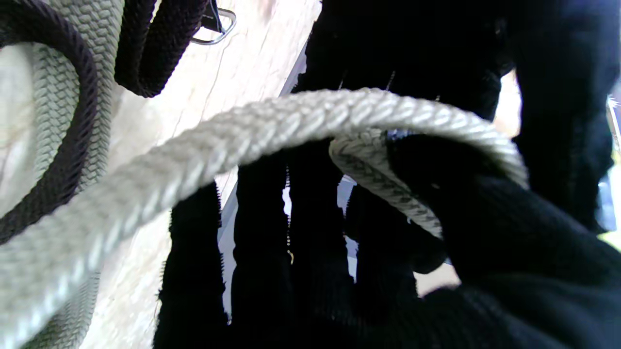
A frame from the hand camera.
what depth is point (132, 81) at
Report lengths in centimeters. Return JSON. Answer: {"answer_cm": 15.3}
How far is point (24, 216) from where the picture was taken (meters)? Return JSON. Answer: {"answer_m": 0.105}
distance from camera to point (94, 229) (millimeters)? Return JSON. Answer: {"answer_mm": 44}
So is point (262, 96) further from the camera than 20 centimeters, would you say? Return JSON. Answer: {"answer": true}
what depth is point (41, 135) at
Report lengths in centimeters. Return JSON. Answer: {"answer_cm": 14.1}
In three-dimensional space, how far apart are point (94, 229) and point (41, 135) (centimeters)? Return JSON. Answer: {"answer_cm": 15.0}
